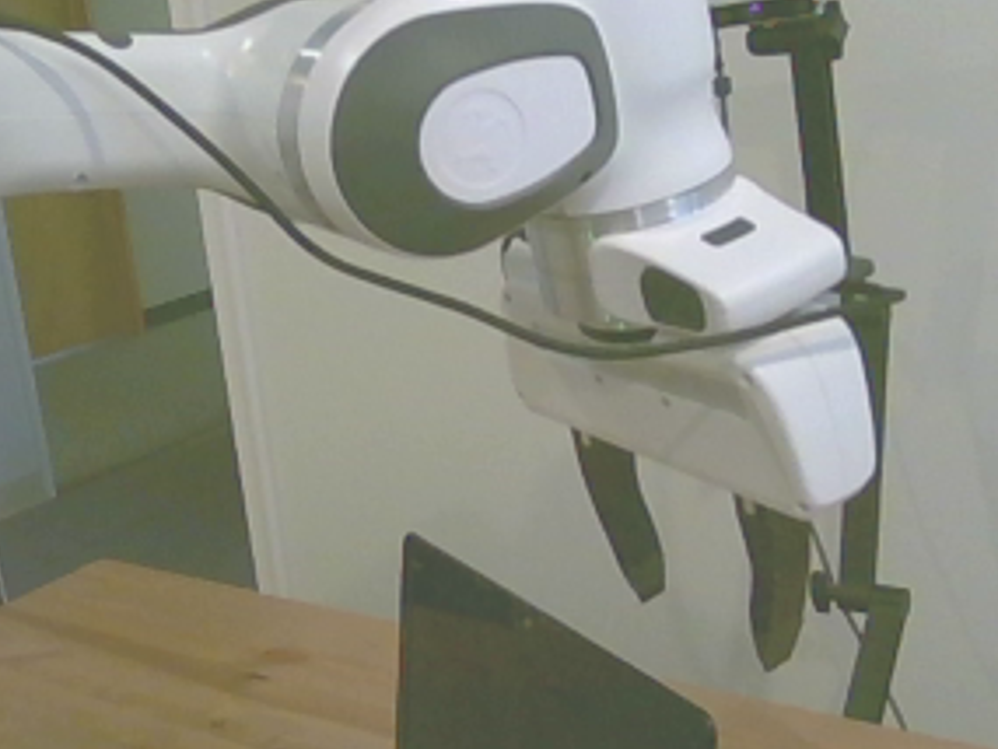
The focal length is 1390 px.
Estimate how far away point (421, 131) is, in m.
0.47
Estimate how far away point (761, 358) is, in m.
0.51
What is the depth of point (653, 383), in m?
0.58
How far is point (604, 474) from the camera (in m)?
0.66
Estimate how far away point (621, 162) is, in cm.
52.5
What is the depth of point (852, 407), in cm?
51.9
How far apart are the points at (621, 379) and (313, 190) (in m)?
0.17
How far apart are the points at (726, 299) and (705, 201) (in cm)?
5.4
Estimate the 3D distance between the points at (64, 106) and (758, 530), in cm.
32.8
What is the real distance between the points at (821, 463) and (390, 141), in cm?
20.3
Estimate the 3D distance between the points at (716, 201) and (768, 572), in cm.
15.9
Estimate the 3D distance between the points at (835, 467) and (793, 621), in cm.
11.0
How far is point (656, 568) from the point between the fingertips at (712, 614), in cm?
4.1
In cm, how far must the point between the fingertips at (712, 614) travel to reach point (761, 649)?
4.5
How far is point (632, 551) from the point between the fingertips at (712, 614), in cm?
4.8
